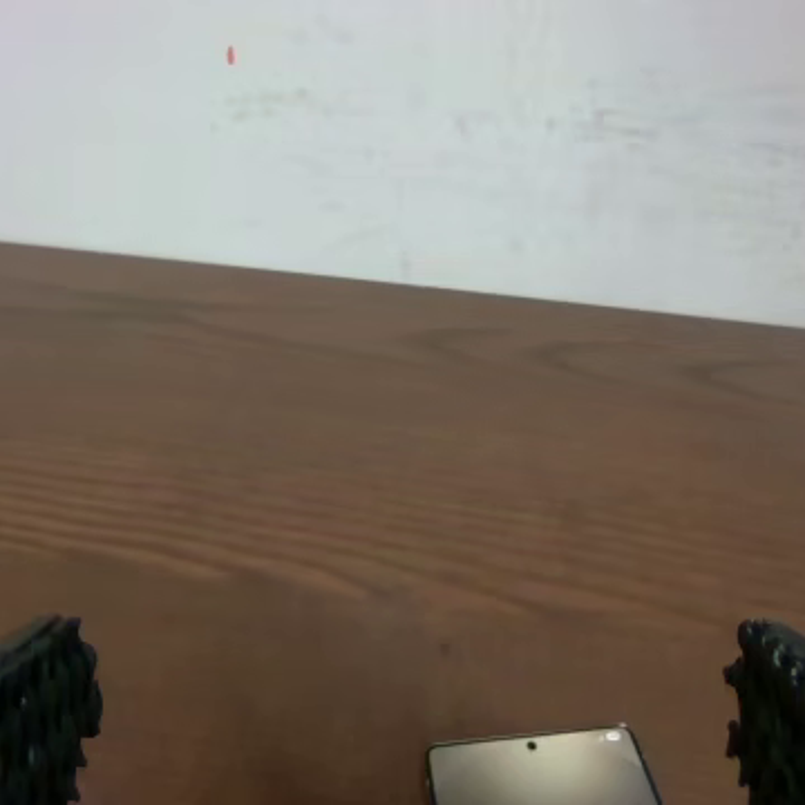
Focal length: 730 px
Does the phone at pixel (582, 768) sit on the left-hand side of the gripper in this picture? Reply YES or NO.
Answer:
NO.
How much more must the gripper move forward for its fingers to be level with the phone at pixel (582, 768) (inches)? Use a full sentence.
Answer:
Along the tool axis, the phone at pixel (582, 768) sits beyond the tool tip by 3.8 inches.
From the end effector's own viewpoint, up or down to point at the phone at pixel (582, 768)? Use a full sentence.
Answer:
To point straight at the phone at pixel (582, 768), the robot's hand shifts in its camera picture down.
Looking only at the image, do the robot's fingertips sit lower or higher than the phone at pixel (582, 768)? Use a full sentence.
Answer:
In the image, the robot's fingertips appear higher than the phone at pixel (582, 768).
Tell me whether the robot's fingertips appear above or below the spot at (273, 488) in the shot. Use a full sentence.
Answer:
In the shot, the robot's fingertips are below the spot at (273, 488).
